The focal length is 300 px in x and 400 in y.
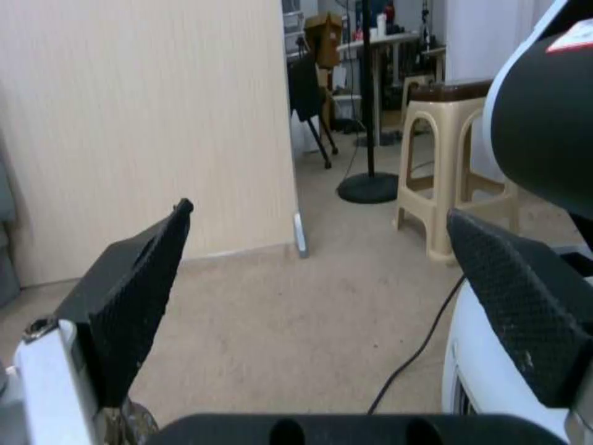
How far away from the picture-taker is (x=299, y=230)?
130.0 cm

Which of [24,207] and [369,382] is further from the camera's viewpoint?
[24,207]

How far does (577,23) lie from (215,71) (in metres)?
1.113

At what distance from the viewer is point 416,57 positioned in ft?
16.013

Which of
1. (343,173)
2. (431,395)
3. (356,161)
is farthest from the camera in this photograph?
(356,161)

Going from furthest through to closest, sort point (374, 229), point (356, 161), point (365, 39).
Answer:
point (356, 161) → point (365, 39) → point (374, 229)

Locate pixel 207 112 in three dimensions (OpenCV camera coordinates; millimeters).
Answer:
(-371, -344, 1219)

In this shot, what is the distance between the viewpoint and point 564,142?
28.6cm

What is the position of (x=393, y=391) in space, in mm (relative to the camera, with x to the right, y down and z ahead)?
(214, 283, 683)

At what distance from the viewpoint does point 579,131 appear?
10.70 inches

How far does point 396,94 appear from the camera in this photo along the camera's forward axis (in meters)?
4.362

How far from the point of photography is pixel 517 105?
13.33 inches

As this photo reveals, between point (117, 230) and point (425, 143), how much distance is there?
99.55 inches

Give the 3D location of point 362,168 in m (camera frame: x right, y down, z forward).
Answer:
(0.488, -0.323, 2.298)

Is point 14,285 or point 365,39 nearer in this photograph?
point 14,285

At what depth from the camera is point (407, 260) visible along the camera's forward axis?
1.152 meters

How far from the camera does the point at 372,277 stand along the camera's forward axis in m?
1.084

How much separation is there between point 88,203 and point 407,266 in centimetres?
131.1

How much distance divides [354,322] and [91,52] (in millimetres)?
1211

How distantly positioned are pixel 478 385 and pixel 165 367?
29.98 inches

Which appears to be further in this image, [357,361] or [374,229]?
[374,229]

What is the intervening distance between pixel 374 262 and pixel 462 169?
400 mm

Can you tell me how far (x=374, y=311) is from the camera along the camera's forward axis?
932 mm
